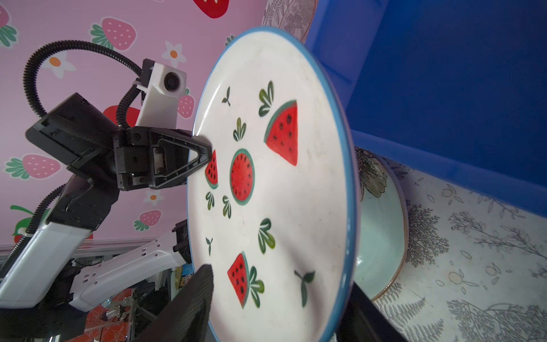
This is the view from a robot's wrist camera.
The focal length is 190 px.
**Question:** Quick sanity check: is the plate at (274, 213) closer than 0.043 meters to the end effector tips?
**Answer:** Yes.

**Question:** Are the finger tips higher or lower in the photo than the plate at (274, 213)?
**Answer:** Lower.

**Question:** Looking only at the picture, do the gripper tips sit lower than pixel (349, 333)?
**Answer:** No.

